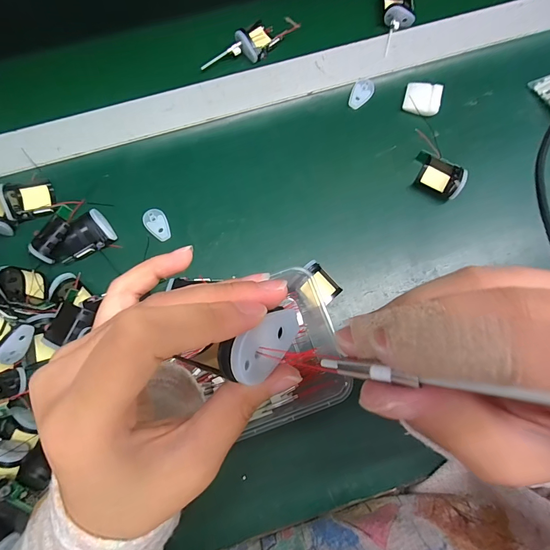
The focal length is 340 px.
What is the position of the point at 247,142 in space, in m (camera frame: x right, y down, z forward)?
(-0.029, -0.141, 0.357)

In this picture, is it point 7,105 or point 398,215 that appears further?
point 7,105

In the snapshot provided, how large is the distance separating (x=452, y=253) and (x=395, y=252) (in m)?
0.057

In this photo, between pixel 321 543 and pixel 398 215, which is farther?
pixel 398 215

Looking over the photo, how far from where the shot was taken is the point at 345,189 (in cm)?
35.0

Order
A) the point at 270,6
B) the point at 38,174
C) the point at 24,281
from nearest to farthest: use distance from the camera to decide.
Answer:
the point at 24,281
the point at 38,174
the point at 270,6

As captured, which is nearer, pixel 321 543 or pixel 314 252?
pixel 321 543

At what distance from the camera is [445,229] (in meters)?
0.340

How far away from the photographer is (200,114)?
1.208ft

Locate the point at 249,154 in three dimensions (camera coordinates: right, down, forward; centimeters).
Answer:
(-2.7, -12.7, 35.5)

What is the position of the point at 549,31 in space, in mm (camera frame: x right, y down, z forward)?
(312, -278, 382)

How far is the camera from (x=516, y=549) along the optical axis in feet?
0.702

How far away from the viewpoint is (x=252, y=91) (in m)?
0.371

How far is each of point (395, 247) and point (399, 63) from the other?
213 millimetres

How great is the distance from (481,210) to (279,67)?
26.7cm

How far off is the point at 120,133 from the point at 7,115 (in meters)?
0.166

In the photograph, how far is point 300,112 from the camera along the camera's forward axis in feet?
1.194

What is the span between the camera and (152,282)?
15.2 centimetres

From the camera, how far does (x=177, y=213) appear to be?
13.54 inches

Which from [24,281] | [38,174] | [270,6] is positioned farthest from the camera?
[270,6]

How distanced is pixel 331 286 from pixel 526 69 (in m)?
0.331

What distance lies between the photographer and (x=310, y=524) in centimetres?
27.7

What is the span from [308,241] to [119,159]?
21.9 centimetres
